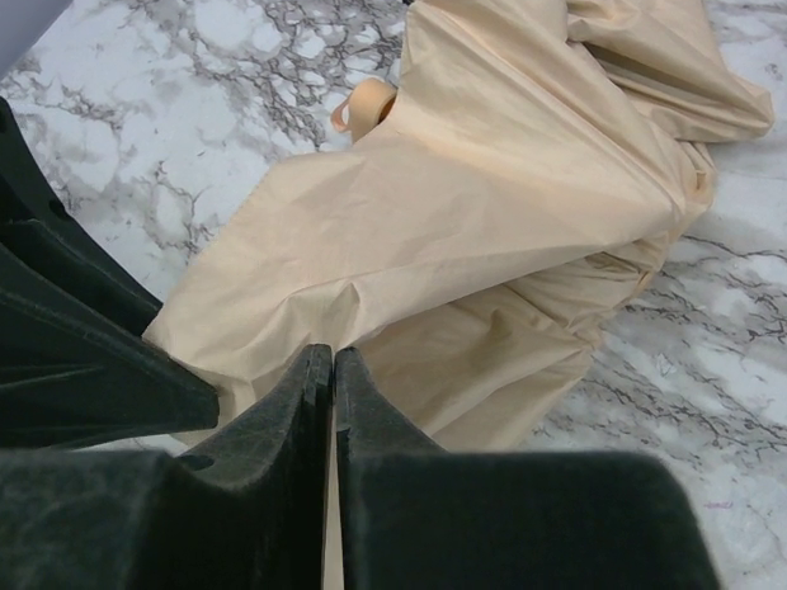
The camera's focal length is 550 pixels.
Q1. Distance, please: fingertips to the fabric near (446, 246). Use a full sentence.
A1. Right now, the fabric near (446, 246) is 55 mm from the gripper tips.

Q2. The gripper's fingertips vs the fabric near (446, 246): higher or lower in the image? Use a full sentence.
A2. In the image, the gripper's fingertips appear lower than the fabric near (446, 246).

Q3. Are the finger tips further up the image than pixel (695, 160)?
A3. No.

